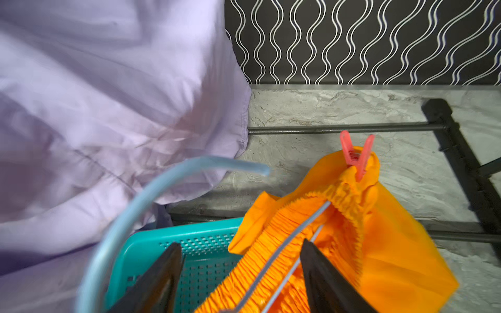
The horizontal offset in the image from the tool tip to the red clothespin at <357, 160> is 13.0 cm right.
The axial distance from the jaws to the red clothespin at <357, 160> is 11.4 cm.
